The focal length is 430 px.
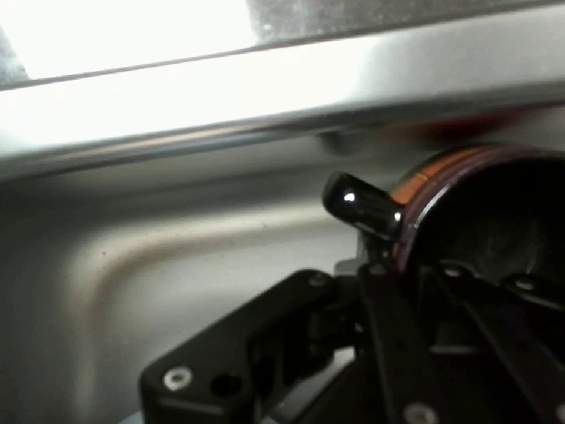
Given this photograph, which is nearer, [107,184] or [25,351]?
[107,184]

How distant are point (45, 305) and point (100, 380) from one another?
0.06 meters

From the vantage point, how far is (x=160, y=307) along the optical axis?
29.1cm

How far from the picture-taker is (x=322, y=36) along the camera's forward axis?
0.440 feet

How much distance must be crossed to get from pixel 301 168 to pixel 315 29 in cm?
12.2

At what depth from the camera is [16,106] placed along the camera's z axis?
14.5cm

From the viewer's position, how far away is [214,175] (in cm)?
25.4

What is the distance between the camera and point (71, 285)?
11.08 inches

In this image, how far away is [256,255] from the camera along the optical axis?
279 mm

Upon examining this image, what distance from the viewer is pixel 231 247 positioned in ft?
0.92

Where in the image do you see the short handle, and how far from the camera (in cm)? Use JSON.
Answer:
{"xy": [362, 204], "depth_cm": 14.7}

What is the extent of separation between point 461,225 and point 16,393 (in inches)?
10.75

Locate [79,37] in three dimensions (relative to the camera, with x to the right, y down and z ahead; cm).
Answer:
(-6.6, -5.7, 14.5)

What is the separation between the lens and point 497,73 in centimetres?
12.7

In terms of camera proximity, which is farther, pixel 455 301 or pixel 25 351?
pixel 25 351

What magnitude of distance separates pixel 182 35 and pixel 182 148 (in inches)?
1.41

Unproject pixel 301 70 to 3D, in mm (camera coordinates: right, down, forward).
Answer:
(6, -44, 133)

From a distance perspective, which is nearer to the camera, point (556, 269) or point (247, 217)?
point (556, 269)
